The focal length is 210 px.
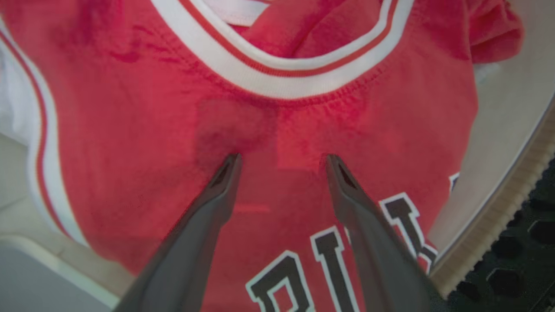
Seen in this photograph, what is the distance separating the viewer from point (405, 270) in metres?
0.06

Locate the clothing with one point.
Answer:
[304,108]

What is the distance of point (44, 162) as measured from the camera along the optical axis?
88 mm

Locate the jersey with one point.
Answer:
(130,130)
